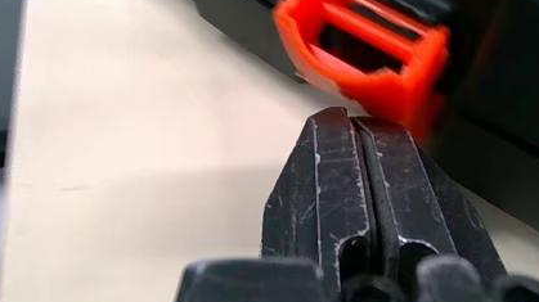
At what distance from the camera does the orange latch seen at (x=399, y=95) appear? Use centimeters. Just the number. 8.4
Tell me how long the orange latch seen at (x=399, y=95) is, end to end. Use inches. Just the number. 1.2
